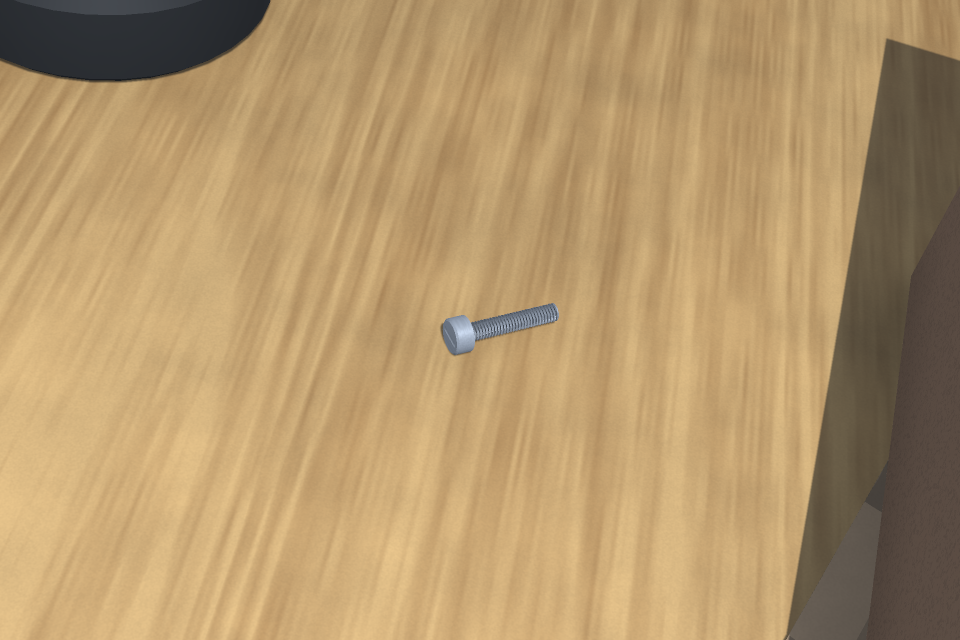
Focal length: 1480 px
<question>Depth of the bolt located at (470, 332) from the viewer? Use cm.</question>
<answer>The camera is separated from the bolt located at (470, 332) by 44.7 cm.</answer>
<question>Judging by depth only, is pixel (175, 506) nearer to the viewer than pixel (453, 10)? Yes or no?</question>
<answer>yes</answer>
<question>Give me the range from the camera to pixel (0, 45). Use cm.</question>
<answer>Seen from the camera, pixel (0, 45) lies at a depth of 50.1 cm.</answer>
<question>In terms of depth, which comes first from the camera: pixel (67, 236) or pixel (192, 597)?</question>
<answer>Of pixel (67, 236) and pixel (192, 597), the one in front from the camera's view is pixel (192, 597).</answer>
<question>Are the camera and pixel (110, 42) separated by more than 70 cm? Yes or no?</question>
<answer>no</answer>
